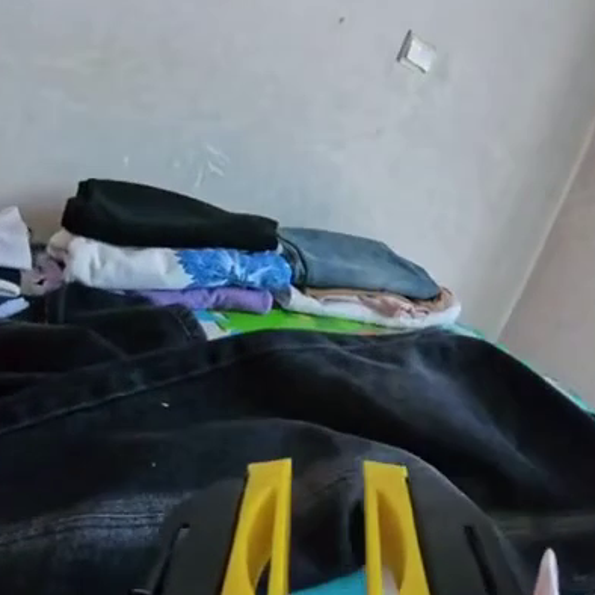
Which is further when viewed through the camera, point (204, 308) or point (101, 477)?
point (204, 308)

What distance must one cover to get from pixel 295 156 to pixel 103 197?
1.828ft

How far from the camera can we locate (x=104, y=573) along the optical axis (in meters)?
0.196

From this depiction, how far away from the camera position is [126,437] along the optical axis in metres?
0.303

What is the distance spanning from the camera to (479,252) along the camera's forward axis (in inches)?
63.26

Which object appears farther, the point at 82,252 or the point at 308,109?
the point at 308,109

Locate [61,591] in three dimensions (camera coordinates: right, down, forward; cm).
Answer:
(-14.2, 15.1, 18.1)

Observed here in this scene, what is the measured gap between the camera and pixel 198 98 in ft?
3.192

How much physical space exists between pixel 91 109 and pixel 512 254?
5.185ft

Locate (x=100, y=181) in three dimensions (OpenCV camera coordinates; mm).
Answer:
(-379, -247, 815)

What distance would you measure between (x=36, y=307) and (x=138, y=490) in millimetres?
407

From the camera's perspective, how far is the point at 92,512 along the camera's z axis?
0.720 ft

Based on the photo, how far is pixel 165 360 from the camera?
36.9 centimetres

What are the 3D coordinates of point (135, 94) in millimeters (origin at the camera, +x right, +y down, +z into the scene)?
(-349, -468, 901)

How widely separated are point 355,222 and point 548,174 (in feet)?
3.174

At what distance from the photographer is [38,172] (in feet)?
2.791

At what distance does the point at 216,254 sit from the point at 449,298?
573mm

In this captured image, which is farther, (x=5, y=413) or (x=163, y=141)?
(x=163, y=141)

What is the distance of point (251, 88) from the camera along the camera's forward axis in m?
1.021

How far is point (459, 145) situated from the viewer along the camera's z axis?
1.373 metres

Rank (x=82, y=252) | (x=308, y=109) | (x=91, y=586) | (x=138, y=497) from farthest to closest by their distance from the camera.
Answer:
(x=308, y=109), (x=82, y=252), (x=138, y=497), (x=91, y=586)

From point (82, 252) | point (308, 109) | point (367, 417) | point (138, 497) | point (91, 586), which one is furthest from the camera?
point (308, 109)

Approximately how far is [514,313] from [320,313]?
4.445 feet
